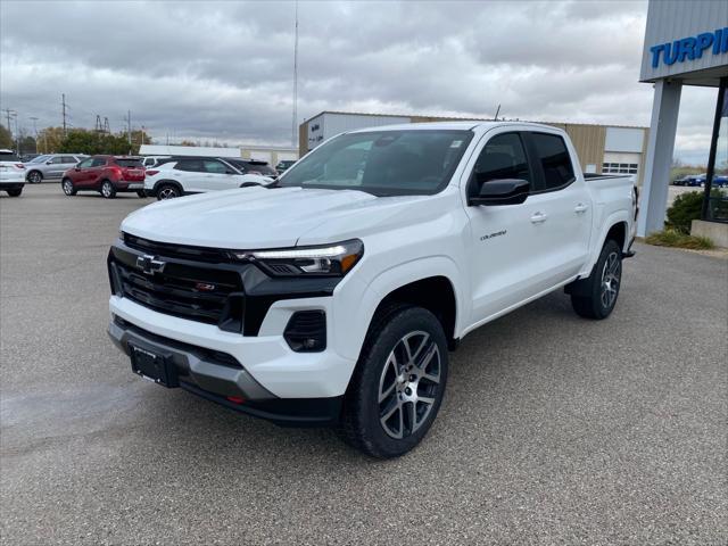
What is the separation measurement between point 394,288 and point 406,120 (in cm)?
4919

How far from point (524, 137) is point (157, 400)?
3.31 m

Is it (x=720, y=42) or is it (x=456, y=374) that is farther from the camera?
(x=720, y=42)

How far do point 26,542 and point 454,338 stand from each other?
2.36m

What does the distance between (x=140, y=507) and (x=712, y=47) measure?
12381mm

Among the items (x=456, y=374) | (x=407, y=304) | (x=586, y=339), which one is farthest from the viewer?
(x=586, y=339)

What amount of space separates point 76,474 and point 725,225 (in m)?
12.3

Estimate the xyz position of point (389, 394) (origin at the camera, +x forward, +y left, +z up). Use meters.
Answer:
(3.03, -0.14, -0.64)

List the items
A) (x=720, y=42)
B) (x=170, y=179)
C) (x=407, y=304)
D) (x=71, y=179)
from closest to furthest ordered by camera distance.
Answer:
(x=407, y=304) < (x=720, y=42) < (x=170, y=179) < (x=71, y=179)

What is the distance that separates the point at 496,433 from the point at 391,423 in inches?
28.6

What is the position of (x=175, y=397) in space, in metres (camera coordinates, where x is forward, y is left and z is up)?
(3.88, 1.28, -0.84)

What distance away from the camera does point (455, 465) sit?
121 inches

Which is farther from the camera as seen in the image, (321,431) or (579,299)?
(579,299)

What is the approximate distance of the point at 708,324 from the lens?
5.77m

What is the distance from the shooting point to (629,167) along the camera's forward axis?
5800 centimetres

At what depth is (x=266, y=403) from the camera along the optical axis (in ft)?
8.61

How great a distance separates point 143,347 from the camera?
9.48ft

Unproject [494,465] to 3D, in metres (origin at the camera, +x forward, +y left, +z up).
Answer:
(3.07, -0.70, -1.03)

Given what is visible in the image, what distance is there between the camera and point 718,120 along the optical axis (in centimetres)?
1197

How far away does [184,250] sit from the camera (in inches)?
109

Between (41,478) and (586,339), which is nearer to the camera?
(41,478)

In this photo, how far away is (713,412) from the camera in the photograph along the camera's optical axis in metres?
3.75

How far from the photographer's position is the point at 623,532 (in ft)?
8.37
